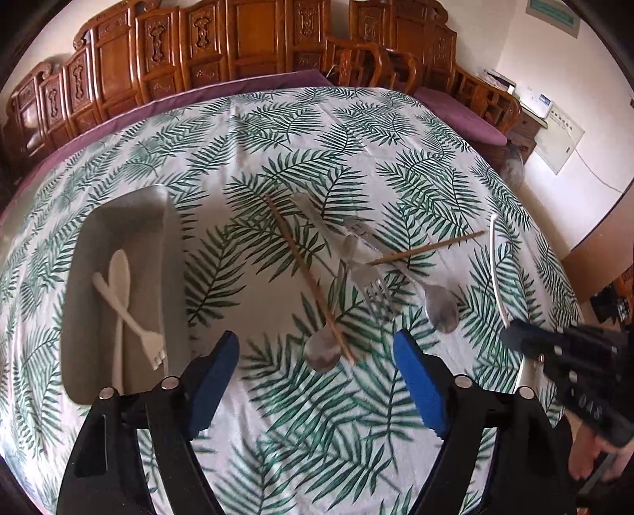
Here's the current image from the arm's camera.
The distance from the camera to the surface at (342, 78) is 74.8 cm.
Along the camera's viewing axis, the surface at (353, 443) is 15.3 cm out.
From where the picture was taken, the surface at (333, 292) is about 21.8 cm away.
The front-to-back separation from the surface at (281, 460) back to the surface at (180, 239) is 7.9 cm.
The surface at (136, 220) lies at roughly 22.0 cm from the camera.
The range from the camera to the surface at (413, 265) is 24.0 cm.
